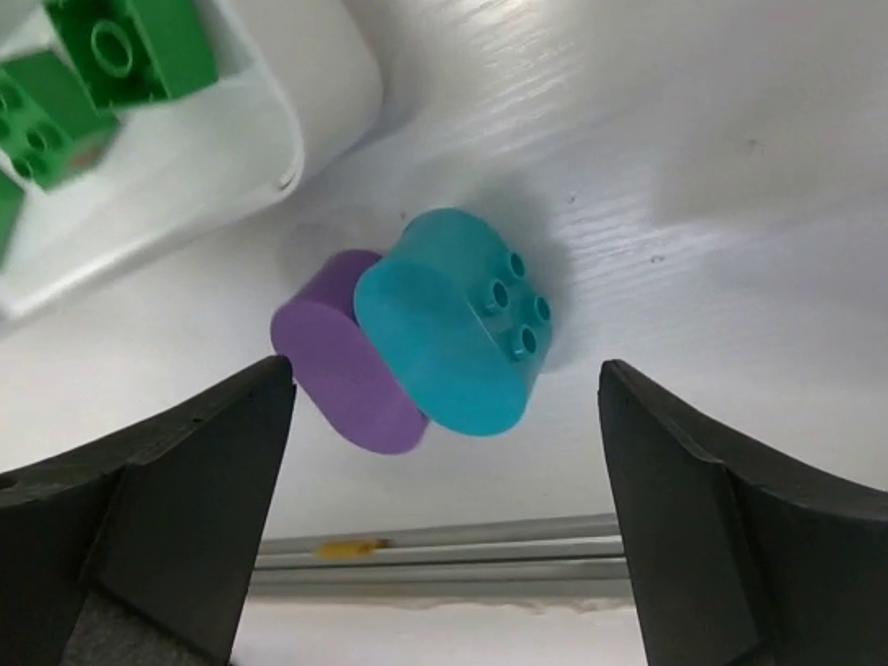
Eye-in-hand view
How much do the fingers need to go left or right to get in line with the white tray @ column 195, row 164? Measure in millimeters. Roughly is fine. Left by 86 millimetres.
For this frame, decide whether the end effector is aligned with the purple lego @ column 340, row 368 to within 38 millimetres. No.
Tell me how much farther the gripper must advance to line up with the purple lego @ column 340, row 368. Measure in millimeters. Roughly is fine. 29 millimetres.
From the tips of the fingers, how far forward along the approach axis is the white tray? Measure in millimeters. Roughly is fine. 87 millimetres.
